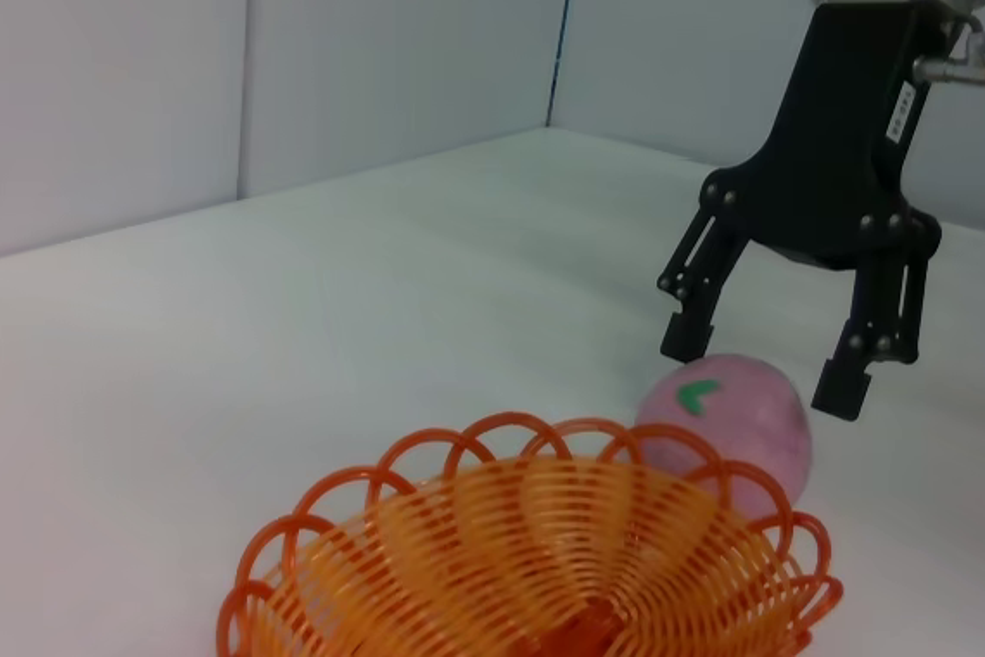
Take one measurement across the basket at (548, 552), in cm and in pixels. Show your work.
Real size ≈ 16.6 cm
Edge pixels: (258, 535), (826, 535)
Size in pixels = 826 - 258 = 568 px
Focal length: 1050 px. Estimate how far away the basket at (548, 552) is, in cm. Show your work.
Depth = focal length * real size / size in pixels = 1050 * 16.6 / 568 = 30.7 cm
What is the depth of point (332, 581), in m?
0.29
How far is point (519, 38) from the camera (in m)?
0.83
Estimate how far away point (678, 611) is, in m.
0.31
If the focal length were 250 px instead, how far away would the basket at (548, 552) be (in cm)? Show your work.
Depth = focal length * real size / size in pixels = 250 * 16.6 / 568 = 7.3 cm
